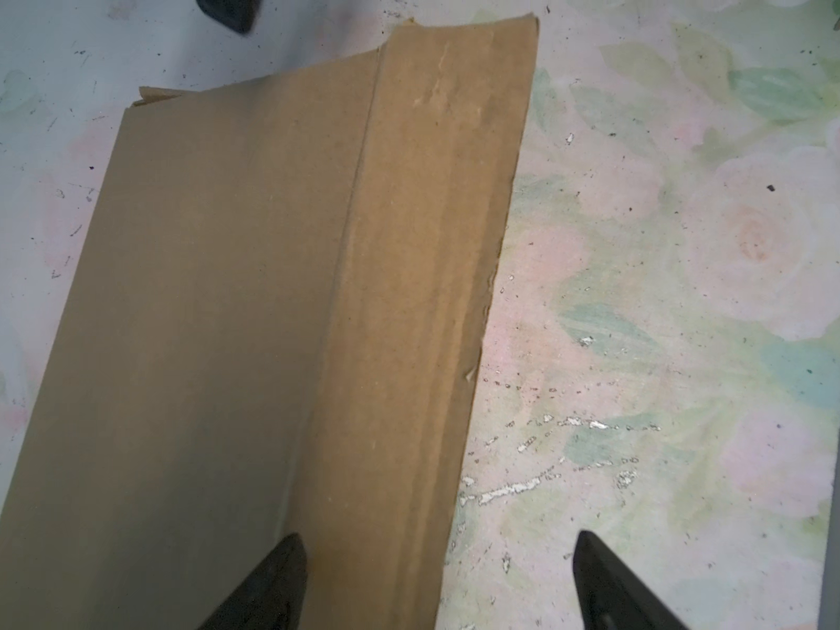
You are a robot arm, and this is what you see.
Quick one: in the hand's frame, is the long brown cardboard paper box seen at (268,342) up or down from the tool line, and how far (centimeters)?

Move the gripper 3.3 cm up.

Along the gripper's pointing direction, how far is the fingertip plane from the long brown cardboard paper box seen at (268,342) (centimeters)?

Close to 4.9 cm.

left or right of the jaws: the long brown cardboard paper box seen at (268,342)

Hmm, left.

